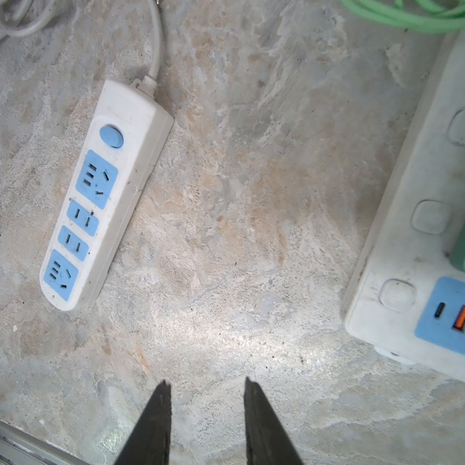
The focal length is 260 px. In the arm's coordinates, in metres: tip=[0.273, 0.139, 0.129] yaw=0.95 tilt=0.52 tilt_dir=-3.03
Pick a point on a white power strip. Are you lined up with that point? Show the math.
White power strip: at (436, 317)
Going straight down, the gripper lands at: (265, 300)
Gap right in the picture ~ 0.098 m
Gap up in the picture ~ 0.010 m (as if seen from straight overhead; perspective puts the point's pixel below the landing spot)
Picture right, in the arm's axes = (cos(yaw), sin(yaw)) = (cos(0.95), sin(0.95)) = (0.582, 0.813)
Picture up, in the arm's axes = (-sin(yaw), cos(yaw)) = (-0.813, 0.582)
Move = gap right * picture right + gap up * picture up = 0.098 * (0.582, 0.813) + 0.010 * (-0.813, 0.582) = (0.049, 0.085) m
Goal = tip + move = (0.273, 0.139) + (0.049, 0.085) = (0.322, 0.224) m
Distance to move = sqrt(0.049**2 + 0.085**2) = 0.098 m
Lined up (within 0.02 m)? 0.098 >= 0.02, so no
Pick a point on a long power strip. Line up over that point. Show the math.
Long power strip: at (131, 123)
Going straight down, the gripper lands at: (265, 300)
Gap right in the picture ~ -0.097 m
Gap up in the picture ~ 0.126 m
Picture right, in the arm's axes = (cos(yaw), sin(yaw)) = (cos(0.95), sin(0.95)) = (0.582, 0.813)
Picture up, in the arm's axes = (-sin(yaw), cos(yaw)) = (-0.813, 0.582)
Move = gap right * picture right + gap up * picture up = -0.097 * (0.582, 0.813) + 0.126 * (-0.813, 0.582) = (-0.159, -0.006) m
Goal = tip + move = (0.273, 0.139) + (-0.159, -0.006) = (0.114, 0.133) m
Distance to move = sqrt((-0.159)**2 + (-0.006)**2) = 0.159 m
Already lined up (within 0.02 m)? 0.159 >= 0.02, so no
